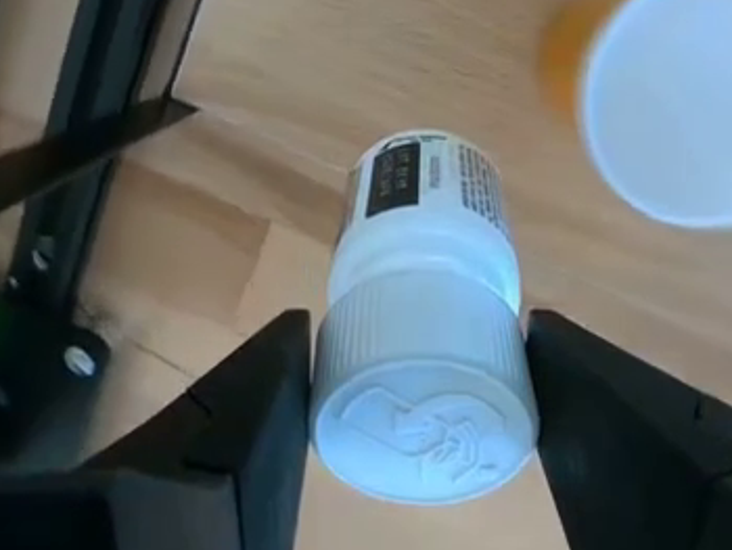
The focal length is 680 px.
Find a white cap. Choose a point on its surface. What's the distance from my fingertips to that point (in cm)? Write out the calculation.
Where the fingertips would meet: pixel (419, 348), depth ≈ 11.0 cm
White cap: pixel (423, 410), depth ≈ 9.4 cm
Forward = object depth - fingertip depth = 9.4 - 11.0 = -1.6 cm
Right of the fingertips ≈ -0.1 cm
Down from the fingertips ≈ 0.6 cm
Straight-line distance = sqrt(forward^2 + right^2 + down^2) = sqrt((-1.6)^2 + (-0.1)^2 + 0.6^2) = 1.7 cm
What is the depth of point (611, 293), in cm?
19.2
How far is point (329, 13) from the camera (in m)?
0.171
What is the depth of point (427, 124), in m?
0.178
